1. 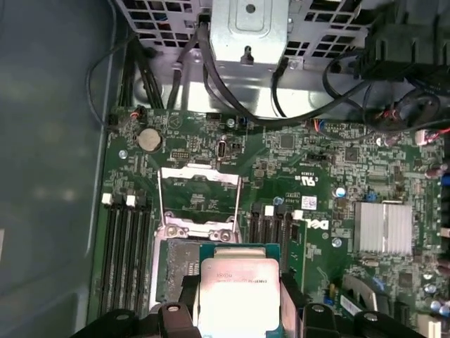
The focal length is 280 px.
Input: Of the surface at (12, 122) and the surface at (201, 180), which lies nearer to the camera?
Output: surface at (12, 122)
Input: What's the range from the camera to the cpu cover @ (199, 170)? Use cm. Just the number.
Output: 24.6
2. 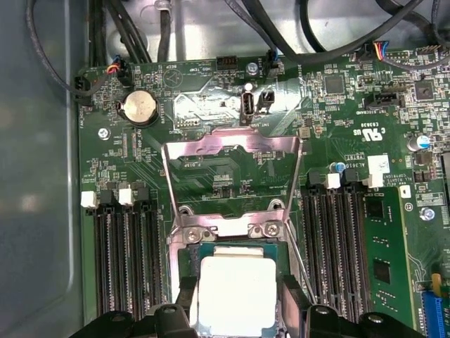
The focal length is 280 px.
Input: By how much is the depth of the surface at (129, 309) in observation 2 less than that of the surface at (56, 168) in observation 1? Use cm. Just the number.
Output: 2.5
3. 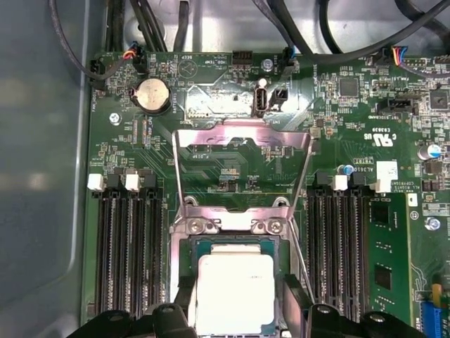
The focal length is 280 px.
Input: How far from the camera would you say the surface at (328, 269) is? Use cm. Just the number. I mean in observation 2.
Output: 16.3
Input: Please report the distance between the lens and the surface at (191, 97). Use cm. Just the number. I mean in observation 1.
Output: 27.1
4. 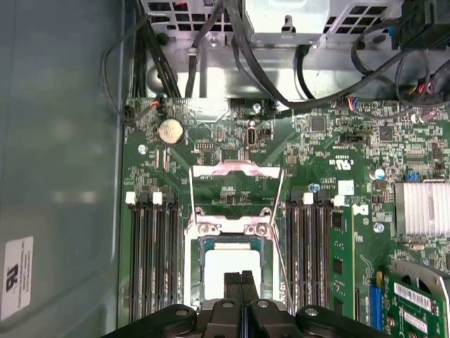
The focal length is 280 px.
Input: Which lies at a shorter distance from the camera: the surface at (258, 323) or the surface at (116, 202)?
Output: surface at (258, 323)
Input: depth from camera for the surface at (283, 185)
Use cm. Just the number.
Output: 22.9
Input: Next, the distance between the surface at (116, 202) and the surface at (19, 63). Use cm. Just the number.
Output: 12.5
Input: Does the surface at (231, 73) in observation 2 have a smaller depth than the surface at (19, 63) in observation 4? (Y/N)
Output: N
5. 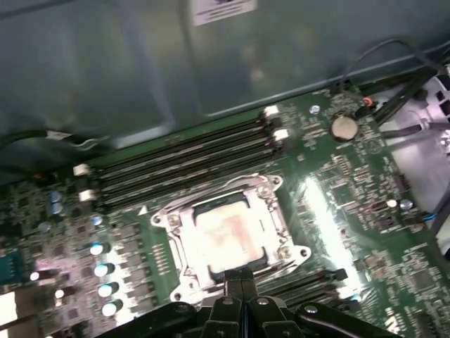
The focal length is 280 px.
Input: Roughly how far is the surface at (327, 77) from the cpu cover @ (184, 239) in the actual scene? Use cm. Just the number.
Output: 16.9
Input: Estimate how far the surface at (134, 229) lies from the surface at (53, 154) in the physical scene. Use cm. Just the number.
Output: 7.9
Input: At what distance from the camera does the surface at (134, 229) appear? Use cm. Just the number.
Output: 20.2
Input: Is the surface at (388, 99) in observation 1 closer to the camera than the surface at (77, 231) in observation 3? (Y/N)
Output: N
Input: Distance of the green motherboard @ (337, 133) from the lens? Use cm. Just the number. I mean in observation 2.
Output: 17.4
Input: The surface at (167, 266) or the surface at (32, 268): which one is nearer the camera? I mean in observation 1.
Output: surface at (32, 268)
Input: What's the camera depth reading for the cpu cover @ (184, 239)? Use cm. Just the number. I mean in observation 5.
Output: 19.8
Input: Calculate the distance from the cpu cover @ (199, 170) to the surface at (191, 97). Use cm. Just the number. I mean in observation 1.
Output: 7.6
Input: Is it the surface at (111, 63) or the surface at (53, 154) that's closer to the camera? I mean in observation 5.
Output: surface at (111, 63)
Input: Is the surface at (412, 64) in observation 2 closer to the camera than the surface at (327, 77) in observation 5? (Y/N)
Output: Y
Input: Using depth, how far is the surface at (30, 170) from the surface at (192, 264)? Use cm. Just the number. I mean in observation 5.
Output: 13.7
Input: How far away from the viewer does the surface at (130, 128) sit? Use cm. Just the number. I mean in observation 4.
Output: 23.3
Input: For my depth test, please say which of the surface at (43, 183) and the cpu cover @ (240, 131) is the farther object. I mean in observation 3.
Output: cpu cover @ (240, 131)
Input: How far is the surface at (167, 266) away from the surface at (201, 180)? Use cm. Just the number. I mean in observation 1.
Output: 7.9
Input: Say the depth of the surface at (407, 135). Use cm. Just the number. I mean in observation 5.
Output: 24.0
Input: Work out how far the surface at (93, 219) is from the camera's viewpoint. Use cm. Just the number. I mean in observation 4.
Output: 18.4
